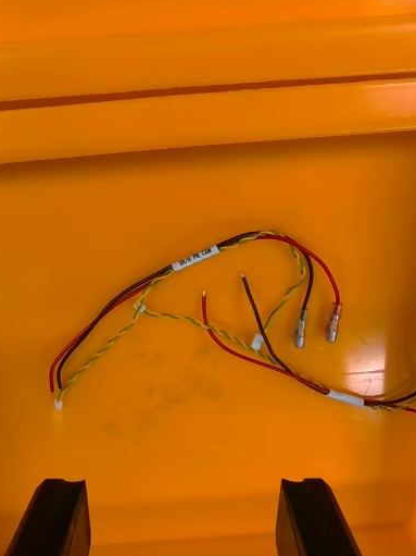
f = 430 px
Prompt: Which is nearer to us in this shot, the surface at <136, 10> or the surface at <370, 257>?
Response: That's the surface at <136, 10>.

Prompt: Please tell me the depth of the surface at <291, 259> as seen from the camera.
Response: Estimated at 0.218 m.

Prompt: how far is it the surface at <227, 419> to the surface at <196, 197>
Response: I get 0.134 m.

